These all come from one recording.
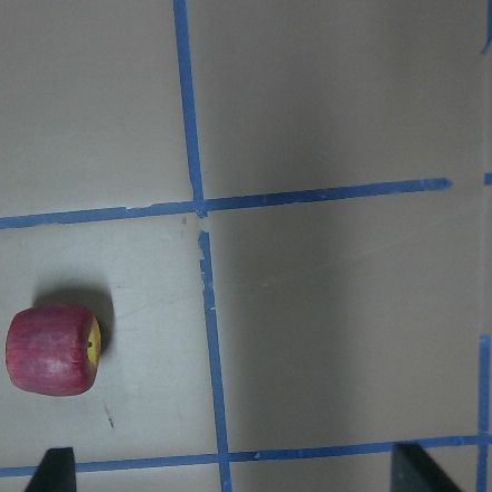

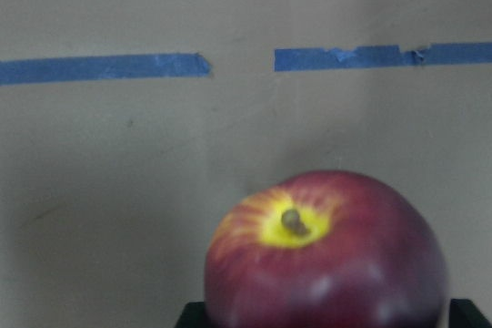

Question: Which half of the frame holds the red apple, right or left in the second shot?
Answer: Right.

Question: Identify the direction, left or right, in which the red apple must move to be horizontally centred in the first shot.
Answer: Right.

